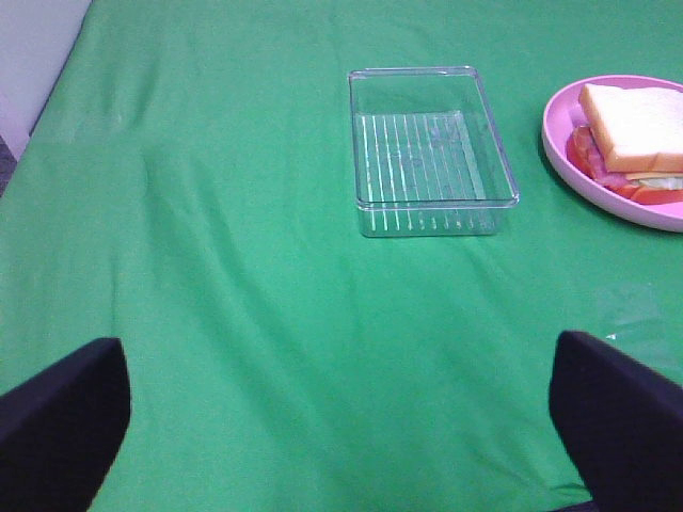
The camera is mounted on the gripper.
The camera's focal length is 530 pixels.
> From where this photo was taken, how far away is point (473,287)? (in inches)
Roughly 17.0 in.
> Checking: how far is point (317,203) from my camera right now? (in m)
Roughly 0.490 m.
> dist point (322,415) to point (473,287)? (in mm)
Roughly 161 mm.
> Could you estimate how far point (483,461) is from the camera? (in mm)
Roughly 345 mm.
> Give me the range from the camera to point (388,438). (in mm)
Roughly 353 mm.
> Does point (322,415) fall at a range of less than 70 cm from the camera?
Yes.
